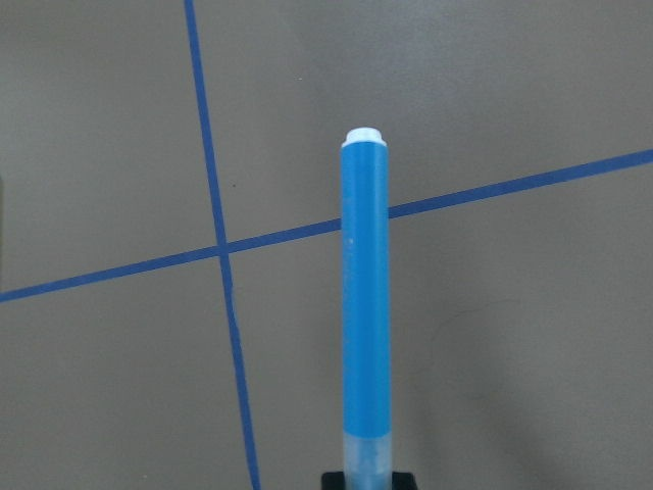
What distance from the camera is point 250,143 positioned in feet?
1.450

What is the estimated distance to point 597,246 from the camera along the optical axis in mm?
362

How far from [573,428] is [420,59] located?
322 mm

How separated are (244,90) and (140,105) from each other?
11.4cm

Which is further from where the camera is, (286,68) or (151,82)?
(151,82)

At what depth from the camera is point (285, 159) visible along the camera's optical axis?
432 millimetres

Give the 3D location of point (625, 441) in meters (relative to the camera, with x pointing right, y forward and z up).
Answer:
(0.224, 0.350, -0.148)

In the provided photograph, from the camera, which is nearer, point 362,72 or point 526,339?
point 526,339

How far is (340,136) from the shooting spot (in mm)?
420

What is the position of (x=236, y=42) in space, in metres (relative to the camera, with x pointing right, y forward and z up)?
(-0.087, 0.451, 0.193)

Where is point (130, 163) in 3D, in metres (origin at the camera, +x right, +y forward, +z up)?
(-0.199, 0.475, 0.080)

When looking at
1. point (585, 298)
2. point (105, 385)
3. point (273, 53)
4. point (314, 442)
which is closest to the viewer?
point (585, 298)

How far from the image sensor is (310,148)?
0.426 meters

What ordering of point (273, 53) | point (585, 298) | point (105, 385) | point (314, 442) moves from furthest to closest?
point (105, 385), point (273, 53), point (314, 442), point (585, 298)

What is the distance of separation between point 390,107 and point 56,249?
14.59 inches

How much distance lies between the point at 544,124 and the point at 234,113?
273 millimetres

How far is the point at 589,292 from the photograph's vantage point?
0.362 metres

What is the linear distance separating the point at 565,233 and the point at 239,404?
31.6cm

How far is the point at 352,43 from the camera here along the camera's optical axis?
1.380 ft

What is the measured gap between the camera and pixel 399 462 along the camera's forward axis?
39.2cm

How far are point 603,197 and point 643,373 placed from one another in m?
0.135

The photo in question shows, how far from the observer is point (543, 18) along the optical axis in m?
0.380

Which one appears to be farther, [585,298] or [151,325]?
[151,325]
